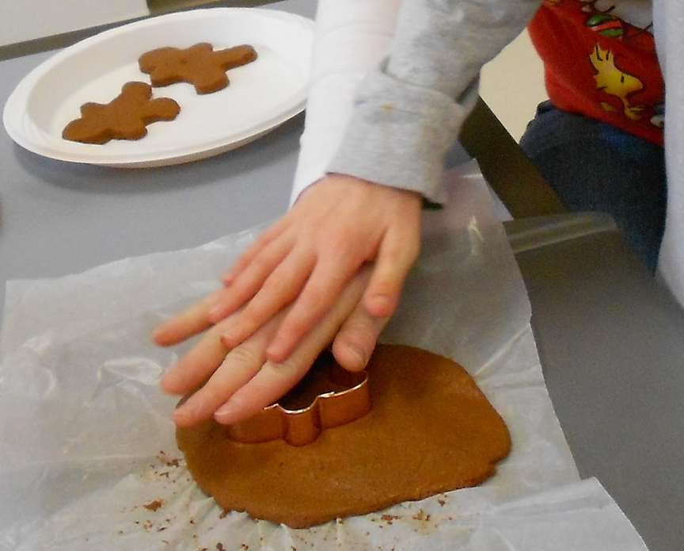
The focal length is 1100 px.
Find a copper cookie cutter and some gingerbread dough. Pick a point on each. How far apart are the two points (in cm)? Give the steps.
Copper cookie cutter: at (313, 413), depth ≈ 58.0 cm
Gingerbread dough: at (364, 449), depth ≈ 57.6 cm
Difference across the image ≈ 3.3 cm
Depth difference = 58.0 − 57.6 = 0.4 cm
Distance = √(difference across the image² + depth difference²) = √(3.3² + 0.4²) = 3.3 cm
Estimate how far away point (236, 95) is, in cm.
84.4
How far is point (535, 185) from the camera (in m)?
0.719
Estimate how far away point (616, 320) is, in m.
0.620
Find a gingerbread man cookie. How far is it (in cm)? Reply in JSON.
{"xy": [195, 66], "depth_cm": 86.3}
